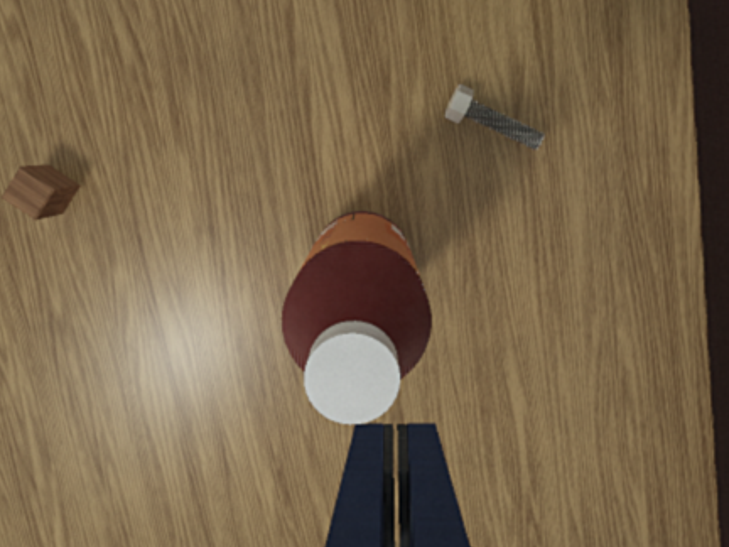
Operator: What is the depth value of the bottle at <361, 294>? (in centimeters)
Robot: It's 21.3 centimeters away.
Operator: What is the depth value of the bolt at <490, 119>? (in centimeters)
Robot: It's 34.3 centimeters away.
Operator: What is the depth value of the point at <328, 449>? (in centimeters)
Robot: It's 40.6 centimeters away.
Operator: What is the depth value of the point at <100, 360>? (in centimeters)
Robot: It's 39.4 centimeters away.
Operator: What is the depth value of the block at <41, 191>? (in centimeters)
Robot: It's 33.7 centimeters away.
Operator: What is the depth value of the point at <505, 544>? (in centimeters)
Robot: It's 42.0 centimeters away.
